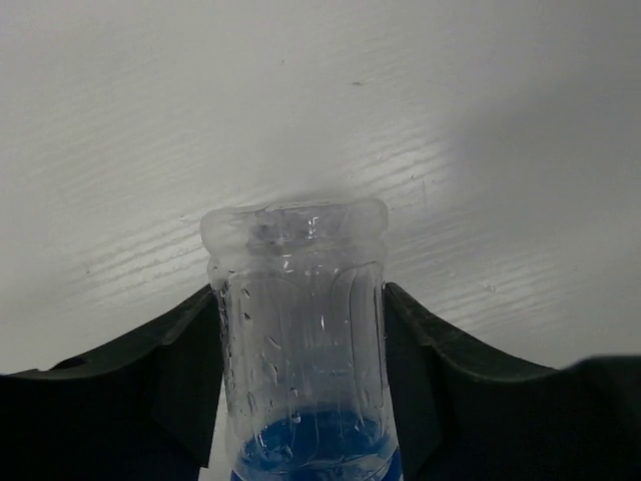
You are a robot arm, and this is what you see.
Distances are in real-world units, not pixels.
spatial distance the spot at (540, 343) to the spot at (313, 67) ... 16 centimeters
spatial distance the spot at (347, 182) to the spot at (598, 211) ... 12 centimeters
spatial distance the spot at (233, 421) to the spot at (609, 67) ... 22 centimeters
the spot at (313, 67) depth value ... 17 centimeters
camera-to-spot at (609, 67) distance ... 18 centimeters
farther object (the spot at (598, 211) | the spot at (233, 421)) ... The spot at (598, 211)
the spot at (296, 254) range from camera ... 15 centimeters
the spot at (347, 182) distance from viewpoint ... 18 centimeters
